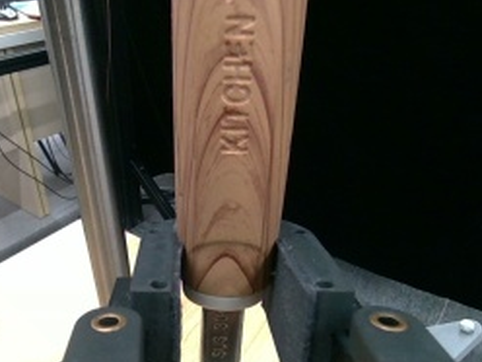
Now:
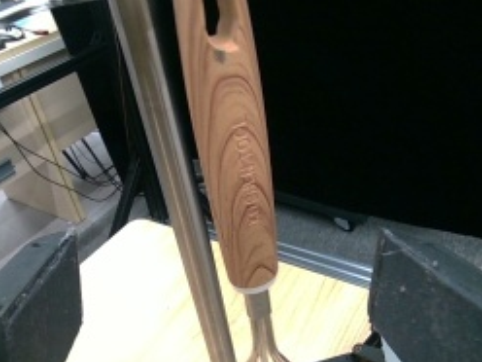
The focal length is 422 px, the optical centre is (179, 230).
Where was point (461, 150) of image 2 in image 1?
[430, 205]
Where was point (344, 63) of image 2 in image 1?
[331, 100]
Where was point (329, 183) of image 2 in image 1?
[299, 218]
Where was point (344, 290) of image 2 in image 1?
hidden
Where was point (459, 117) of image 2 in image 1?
[433, 172]
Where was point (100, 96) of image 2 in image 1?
hidden
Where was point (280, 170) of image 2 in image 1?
hidden
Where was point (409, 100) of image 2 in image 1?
[387, 147]
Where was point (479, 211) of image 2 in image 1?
[439, 268]
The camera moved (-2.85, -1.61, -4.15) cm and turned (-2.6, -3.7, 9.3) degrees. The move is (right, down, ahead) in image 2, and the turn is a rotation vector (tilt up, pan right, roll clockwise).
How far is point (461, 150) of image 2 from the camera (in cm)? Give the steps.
In image 1: (430, 205)
Lens distortion: small
Corrected for the turn = (430, 205) rotated by (2.6, 3.7, -9.3) degrees = (461, 140)
Shift in y = 140 - 150 = -10 px
Pixels from centre = 140 - 230 = -90 px
Depth = (focal length * move down - pixels from centre * move ahead) / shift = (422 * (-1.61) - (-90) * (-4.15)) / (-10) = (-679.42 - 373.5) / (-10) = -1052.92 / (-10) = 105.3 cm
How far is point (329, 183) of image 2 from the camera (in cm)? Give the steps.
In image 1: (299, 218)
Lens distortion: small
Corrected for the turn = (299, 218) rotated by (2.6, 3.7, -9.3) degrees = (324, 176)
Shift in y = 176 - 183 = -7 px, too small to triangulate
Estimated depth ≈ 133.5 cm
